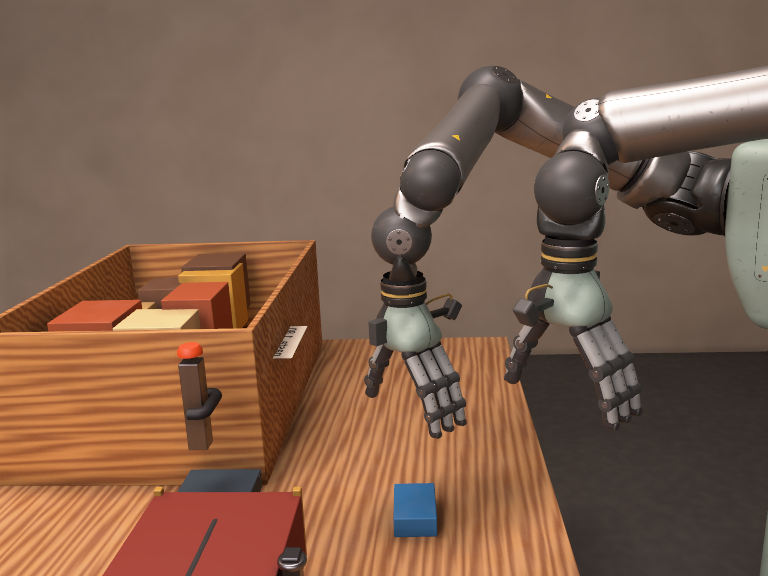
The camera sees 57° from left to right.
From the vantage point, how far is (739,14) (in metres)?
3.164

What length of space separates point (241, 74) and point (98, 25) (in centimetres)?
70.4

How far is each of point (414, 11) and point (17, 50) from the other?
190.0 centimetres

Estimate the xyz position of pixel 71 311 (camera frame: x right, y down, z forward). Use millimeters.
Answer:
(-567, 43, 1289)

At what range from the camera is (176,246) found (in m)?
1.655

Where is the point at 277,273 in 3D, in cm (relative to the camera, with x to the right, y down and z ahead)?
(-24.9, -3.4, 165.9)

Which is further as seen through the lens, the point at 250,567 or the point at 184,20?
the point at 184,20

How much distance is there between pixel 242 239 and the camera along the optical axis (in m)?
3.590

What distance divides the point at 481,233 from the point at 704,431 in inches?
52.86

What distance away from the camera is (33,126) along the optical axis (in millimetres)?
3491

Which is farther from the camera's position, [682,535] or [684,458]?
[684,458]

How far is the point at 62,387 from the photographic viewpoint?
1094 mm

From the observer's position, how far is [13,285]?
3734 mm

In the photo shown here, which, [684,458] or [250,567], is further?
[684,458]

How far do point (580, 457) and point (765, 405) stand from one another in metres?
0.961

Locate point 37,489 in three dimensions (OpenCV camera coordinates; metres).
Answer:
(-0.555, 0.323, 1.138)

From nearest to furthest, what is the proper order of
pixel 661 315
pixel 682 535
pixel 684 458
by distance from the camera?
pixel 682 535 < pixel 684 458 < pixel 661 315

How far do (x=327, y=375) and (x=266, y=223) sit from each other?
2139mm

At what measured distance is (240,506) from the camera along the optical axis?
831 mm

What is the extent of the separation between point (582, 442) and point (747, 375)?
108.9 cm

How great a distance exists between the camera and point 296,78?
3.353 meters

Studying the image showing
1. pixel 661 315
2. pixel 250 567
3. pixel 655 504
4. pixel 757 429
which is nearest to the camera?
pixel 250 567

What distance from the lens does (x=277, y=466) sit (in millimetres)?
1177
